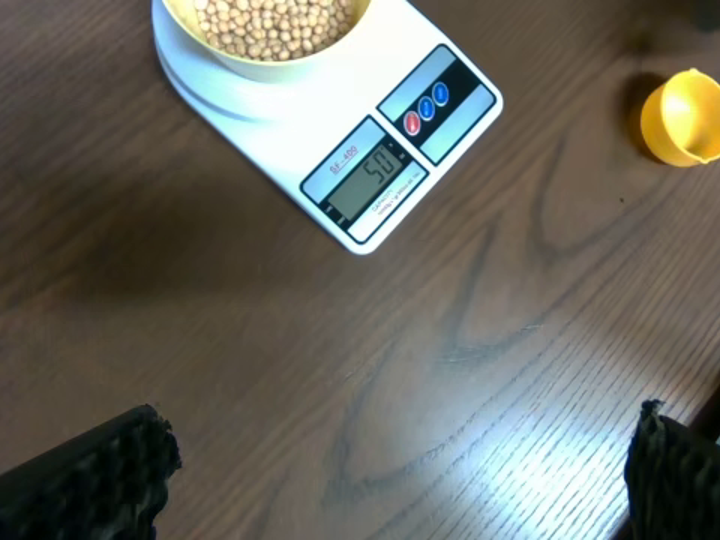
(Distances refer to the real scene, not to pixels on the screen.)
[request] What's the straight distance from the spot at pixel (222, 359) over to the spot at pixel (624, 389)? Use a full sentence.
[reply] The estimated distance from the spot at pixel (624, 389) to the spot at pixel (222, 359) is 271 mm.
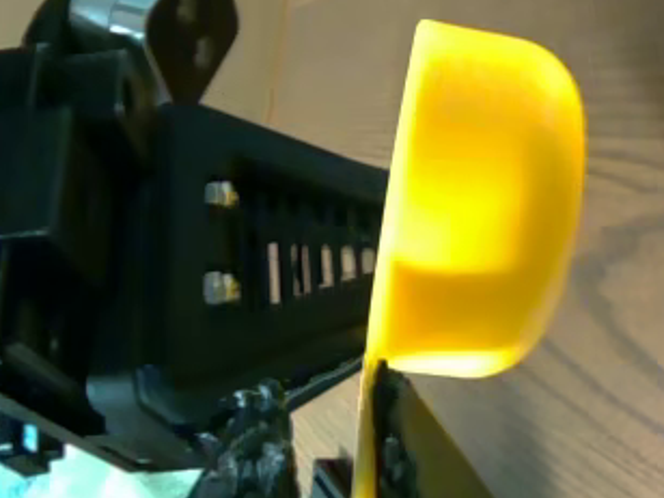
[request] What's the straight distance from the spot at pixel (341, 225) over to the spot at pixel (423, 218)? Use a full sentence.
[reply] The estimated distance from the spot at pixel (423, 218) to the spot at pixel (341, 225) is 60 mm.
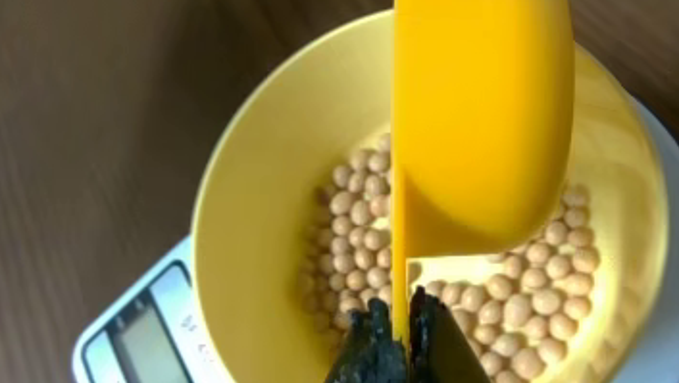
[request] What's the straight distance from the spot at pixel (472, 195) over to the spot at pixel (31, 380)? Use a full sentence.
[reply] The estimated distance from the spot at pixel (31, 380) to the spot at pixel (472, 195) is 249 mm.
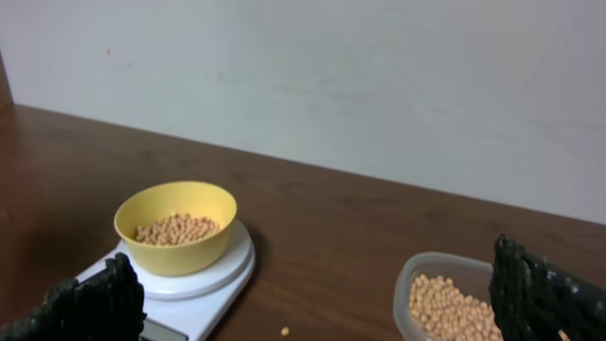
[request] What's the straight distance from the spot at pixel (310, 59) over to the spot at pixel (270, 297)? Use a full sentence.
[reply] The estimated distance from the spot at pixel (270, 297) to the spot at pixel (310, 59) is 401 mm.
